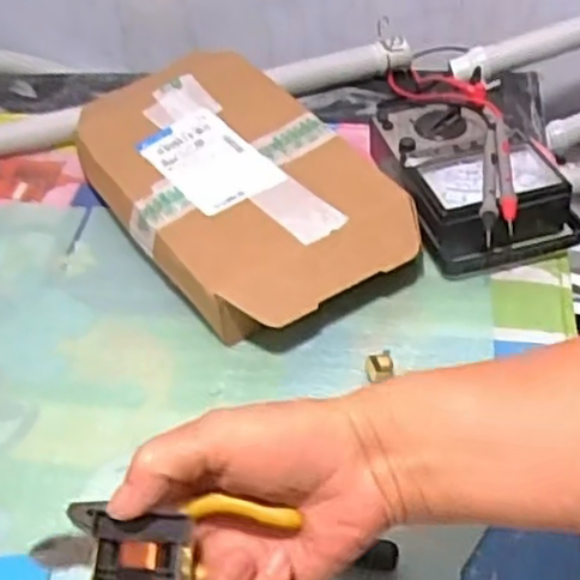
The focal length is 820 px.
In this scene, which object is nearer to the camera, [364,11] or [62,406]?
[62,406]

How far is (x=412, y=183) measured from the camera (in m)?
0.65

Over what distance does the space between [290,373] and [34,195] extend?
324 millimetres

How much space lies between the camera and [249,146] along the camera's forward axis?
68.6 cm

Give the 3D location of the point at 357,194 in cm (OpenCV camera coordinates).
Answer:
(5.2, -7.3, 62.8)

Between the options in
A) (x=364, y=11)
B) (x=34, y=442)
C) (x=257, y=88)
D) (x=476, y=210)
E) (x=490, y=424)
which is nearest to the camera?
(x=490, y=424)

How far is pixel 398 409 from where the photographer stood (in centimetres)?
34.7

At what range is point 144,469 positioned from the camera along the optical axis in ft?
1.07

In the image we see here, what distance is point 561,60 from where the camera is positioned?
0.85 m

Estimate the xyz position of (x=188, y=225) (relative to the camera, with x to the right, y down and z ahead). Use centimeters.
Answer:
(-7.8, -4.9, 62.8)

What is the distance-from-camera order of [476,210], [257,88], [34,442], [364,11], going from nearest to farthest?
[34,442] < [476,210] < [257,88] < [364,11]

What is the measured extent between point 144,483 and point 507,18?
74.3 cm

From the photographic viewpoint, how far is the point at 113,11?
36.90 inches

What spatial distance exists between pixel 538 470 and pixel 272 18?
704 mm

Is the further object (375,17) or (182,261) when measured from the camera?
(375,17)

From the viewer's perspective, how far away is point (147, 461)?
0.33 meters

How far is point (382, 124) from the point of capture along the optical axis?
0.73 m

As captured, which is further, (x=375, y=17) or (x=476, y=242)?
(x=375, y=17)

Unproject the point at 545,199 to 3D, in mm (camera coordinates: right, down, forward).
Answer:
(198, -70, 638)

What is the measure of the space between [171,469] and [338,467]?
6.9 centimetres

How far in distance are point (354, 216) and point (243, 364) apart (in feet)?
0.46

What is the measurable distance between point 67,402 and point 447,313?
0.933 ft

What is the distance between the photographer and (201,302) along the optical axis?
0.61 m
